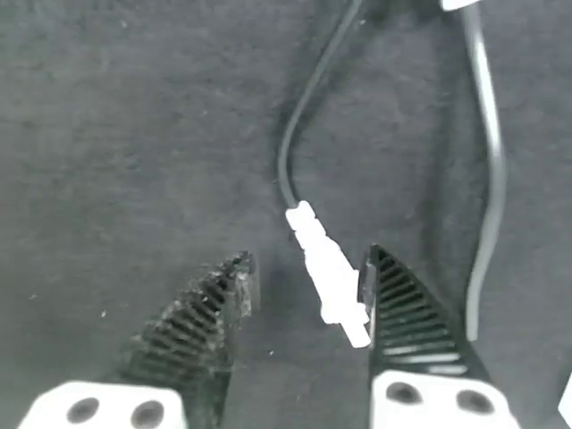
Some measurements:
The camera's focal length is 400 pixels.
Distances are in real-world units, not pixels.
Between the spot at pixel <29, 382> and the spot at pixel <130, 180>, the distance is 100 mm.
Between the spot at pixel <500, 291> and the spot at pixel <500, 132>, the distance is 71 mm.
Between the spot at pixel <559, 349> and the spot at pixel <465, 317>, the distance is 61 mm.
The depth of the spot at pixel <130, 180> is 127 mm.
